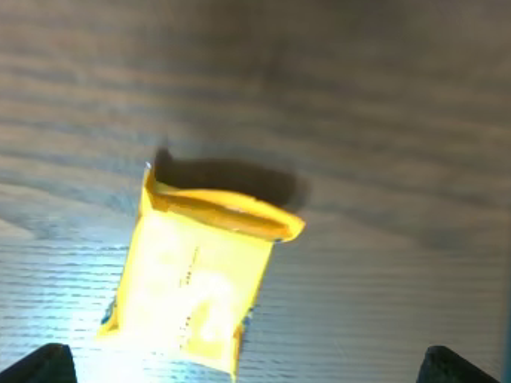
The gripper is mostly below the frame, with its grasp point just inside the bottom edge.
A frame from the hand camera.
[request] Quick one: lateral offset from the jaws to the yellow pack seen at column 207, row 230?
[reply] 0.012 m to the left
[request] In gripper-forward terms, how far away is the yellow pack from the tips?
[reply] 0.081 m
